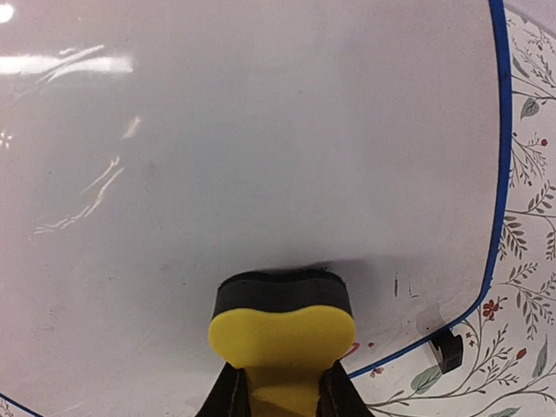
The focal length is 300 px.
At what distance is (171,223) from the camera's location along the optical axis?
7.1cm

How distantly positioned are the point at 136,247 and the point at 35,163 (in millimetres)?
34

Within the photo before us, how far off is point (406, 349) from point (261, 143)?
0.136 meters

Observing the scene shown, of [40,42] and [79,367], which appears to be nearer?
[40,42]

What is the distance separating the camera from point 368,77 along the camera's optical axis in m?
0.061

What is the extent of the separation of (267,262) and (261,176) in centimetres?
2.6

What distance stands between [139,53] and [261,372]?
83 millimetres

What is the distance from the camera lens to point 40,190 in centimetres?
5.9

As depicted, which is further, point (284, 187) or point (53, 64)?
point (284, 187)

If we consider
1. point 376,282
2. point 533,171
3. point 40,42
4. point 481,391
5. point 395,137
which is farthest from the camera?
point 533,171

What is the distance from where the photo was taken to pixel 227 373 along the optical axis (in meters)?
0.080

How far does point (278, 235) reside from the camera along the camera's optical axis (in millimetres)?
78

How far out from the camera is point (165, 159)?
0.063 metres

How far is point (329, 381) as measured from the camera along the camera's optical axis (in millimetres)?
76

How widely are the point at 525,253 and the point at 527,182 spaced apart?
0.052m

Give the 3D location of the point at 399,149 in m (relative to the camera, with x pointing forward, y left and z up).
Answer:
(0.072, -0.031, 0.015)

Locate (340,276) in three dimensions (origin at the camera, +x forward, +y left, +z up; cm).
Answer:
(9.2, -2.0, -2.1)

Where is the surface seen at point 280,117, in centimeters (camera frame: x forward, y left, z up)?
(6.3, -0.1, 2.0)

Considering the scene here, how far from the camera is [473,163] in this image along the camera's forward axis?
0.081 m

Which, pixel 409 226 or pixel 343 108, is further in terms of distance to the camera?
pixel 409 226

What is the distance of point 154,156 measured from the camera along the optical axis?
6.2 centimetres

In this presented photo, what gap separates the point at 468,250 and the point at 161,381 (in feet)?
0.466

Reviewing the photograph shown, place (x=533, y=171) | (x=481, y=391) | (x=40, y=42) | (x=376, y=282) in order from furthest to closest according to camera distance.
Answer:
(x=533, y=171) → (x=481, y=391) → (x=376, y=282) → (x=40, y=42)
